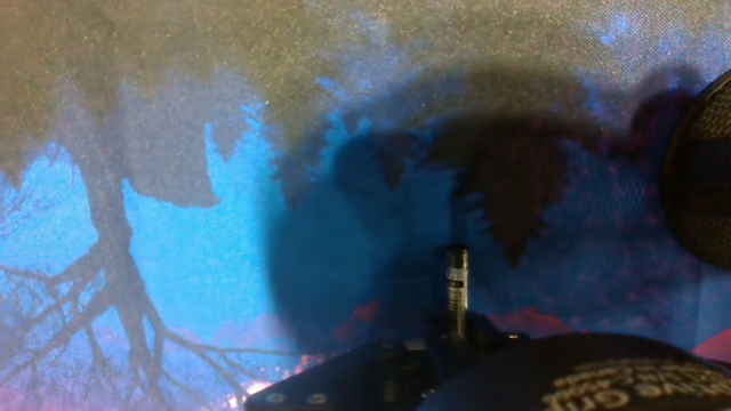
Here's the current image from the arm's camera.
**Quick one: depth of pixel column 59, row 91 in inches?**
about 7.5 inches

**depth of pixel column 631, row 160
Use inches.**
about 7.7 inches

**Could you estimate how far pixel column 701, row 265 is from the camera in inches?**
about 8.1 inches

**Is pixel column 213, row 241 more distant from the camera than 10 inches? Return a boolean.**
false

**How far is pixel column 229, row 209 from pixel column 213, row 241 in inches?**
about 0.6 inches

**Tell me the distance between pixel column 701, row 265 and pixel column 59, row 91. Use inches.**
about 10.0 inches

